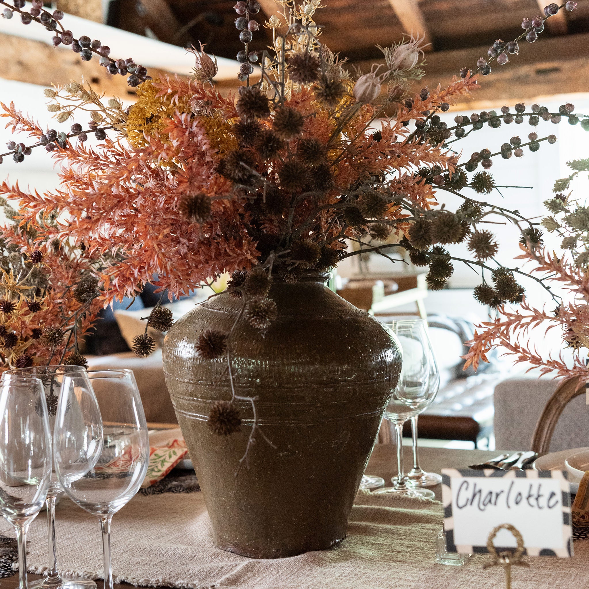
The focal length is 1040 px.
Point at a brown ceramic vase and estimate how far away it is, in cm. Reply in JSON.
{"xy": [293, 409], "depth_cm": 116.1}
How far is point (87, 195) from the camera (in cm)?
112.0
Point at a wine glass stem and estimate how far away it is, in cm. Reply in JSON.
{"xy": [52, 539], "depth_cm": 115.2}
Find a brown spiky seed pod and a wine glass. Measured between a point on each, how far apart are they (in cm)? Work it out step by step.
Brown spiky seed pod: at (195, 207), depth ≈ 101.8 cm
Wine glass: at (409, 395), depth ≈ 151.9 cm
Gap in the image plane ≈ 35.1 cm
Depth gap = 151.9 - 101.8 = 50.1 cm
Straight-line distance = √(gap in the image plane² + depth gap²) = √(35.1² + 50.1²) = 61.2 cm
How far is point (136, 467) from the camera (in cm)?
113.2
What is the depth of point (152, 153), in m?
1.125
